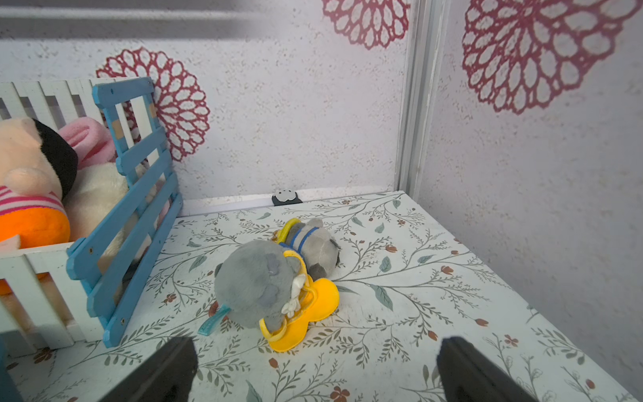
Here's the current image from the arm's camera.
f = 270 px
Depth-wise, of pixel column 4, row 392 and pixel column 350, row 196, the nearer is pixel column 4, row 392.
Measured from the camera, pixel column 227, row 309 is 23.5 cm away.
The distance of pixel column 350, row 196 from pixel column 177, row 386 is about 45.8 cm.
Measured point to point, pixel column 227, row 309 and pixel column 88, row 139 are 32.9 cm apart.
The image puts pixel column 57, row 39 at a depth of 37.1 cm.
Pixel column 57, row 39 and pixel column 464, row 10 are 59.1 cm apart.
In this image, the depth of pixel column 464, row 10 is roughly 40.3 cm.
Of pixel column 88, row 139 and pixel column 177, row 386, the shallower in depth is pixel column 177, row 386.
